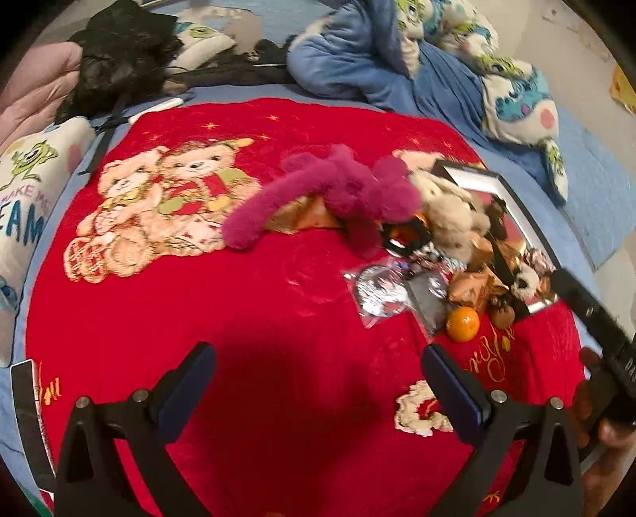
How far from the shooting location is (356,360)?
0.21 m

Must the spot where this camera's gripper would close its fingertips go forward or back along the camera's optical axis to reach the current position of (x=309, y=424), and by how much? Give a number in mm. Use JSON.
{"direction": "forward", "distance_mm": 39}

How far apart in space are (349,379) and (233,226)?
178 mm

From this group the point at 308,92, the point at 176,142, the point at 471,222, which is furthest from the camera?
the point at 308,92

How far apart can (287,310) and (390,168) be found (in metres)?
0.28

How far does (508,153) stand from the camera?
0.65m

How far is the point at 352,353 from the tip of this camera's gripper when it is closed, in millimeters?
94

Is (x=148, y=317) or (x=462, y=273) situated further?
(x=462, y=273)

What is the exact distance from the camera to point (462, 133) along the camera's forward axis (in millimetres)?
636

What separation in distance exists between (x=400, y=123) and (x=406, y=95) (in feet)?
0.62

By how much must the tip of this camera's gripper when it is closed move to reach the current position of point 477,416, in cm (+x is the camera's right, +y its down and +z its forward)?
(5.3, 1.3, -7.4)

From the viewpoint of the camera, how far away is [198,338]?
0.19 m

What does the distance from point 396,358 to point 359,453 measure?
0.314 feet

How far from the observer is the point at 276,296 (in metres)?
0.23

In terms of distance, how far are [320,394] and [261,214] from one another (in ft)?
0.56

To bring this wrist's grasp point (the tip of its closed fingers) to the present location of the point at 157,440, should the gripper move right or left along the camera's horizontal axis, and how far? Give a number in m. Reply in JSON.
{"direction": "left", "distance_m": 0.046}

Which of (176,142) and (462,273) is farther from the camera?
(176,142)

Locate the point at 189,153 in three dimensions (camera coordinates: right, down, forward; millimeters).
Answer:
(-221, -202, 337)

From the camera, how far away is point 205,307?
0.683 ft

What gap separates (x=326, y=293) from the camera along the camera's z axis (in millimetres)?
242

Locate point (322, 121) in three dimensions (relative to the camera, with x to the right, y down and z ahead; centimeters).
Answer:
(0.8, -33.0, 46.3)

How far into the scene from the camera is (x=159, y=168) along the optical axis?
30.7 centimetres

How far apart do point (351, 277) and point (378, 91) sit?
2.229 ft

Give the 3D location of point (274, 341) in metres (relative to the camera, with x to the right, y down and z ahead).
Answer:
(-0.039, 0.060, 0.204)

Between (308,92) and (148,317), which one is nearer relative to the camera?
(148,317)

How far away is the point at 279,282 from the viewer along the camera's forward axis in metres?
0.24

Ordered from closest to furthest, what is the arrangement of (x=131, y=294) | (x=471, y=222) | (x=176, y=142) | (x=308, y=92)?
1. (x=131, y=294)
2. (x=471, y=222)
3. (x=176, y=142)
4. (x=308, y=92)
